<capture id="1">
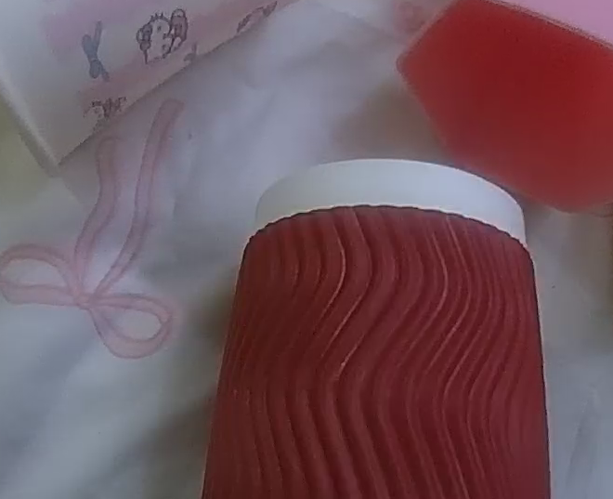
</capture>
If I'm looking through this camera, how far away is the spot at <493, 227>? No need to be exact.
Approximately 10 cm.
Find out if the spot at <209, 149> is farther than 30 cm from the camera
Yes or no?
No.
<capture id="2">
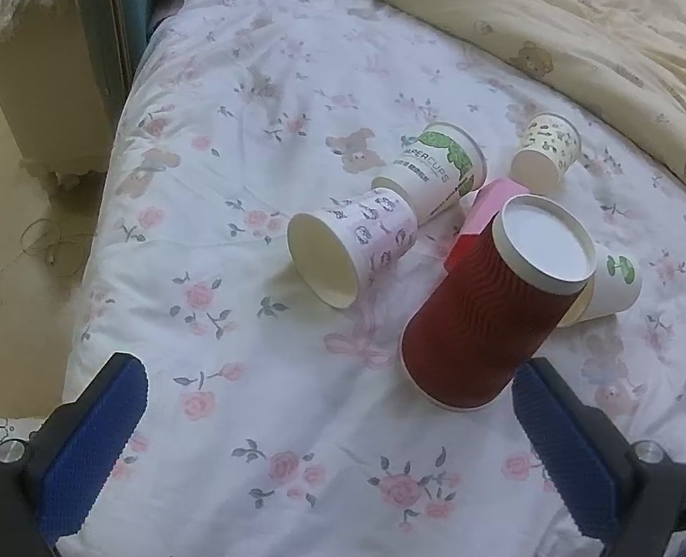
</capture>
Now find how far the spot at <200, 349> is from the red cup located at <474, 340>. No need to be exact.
Approximately 17 cm.
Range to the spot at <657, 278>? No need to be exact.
Approximately 35 cm.
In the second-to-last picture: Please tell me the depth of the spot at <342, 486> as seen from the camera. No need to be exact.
Approximately 8 cm.
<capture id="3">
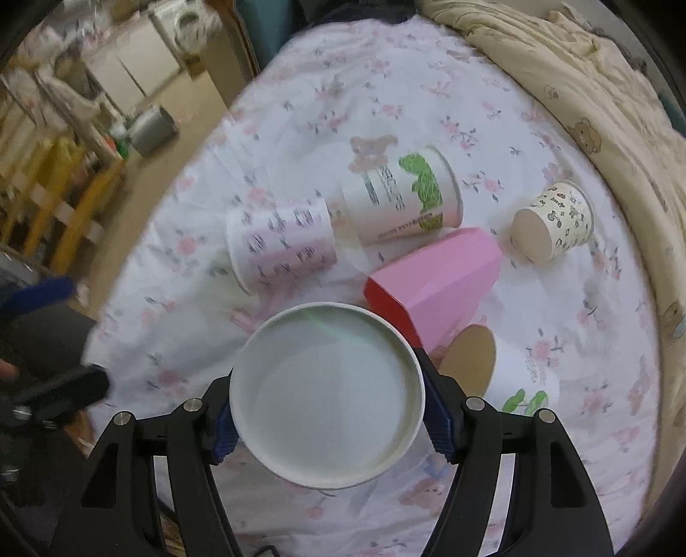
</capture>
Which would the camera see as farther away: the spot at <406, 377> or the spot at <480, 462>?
The spot at <406, 377>.
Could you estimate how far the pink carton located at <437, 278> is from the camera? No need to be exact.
Approximately 15 cm.
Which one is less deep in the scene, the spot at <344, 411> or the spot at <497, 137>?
The spot at <344, 411>.
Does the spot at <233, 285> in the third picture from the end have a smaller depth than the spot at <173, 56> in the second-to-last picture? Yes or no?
Yes.
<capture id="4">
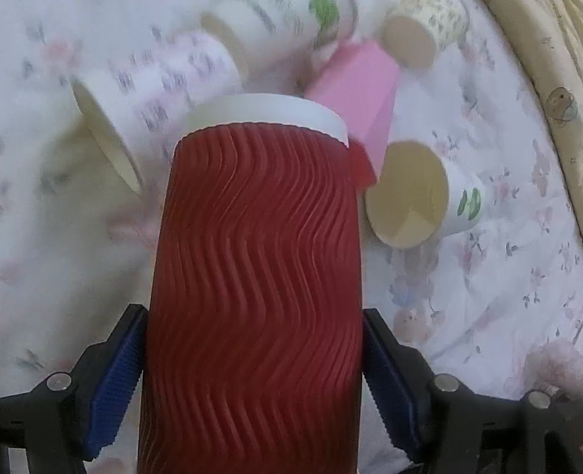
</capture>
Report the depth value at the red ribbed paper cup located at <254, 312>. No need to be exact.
Approximately 8 cm.
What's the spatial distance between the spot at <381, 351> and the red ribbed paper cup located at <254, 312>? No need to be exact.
Approximately 4 cm.
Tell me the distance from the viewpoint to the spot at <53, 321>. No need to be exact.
Approximately 15 cm.
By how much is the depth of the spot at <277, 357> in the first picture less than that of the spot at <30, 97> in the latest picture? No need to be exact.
6 cm.
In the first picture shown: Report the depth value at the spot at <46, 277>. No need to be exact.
Approximately 13 cm.
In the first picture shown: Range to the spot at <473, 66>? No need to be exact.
Approximately 12 cm.
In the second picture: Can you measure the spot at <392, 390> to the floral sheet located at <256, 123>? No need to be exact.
Approximately 30 cm.
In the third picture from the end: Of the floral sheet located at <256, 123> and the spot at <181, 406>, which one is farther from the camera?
The floral sheet located at <256, 123>.
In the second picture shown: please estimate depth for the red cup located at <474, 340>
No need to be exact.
Approximately 22 cm.
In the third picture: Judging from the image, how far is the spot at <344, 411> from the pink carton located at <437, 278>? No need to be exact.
Approximately 10 cm.
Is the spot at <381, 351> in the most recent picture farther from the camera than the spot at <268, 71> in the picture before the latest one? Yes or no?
No.
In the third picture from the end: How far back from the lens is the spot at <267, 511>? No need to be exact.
Approximately 21 cm.
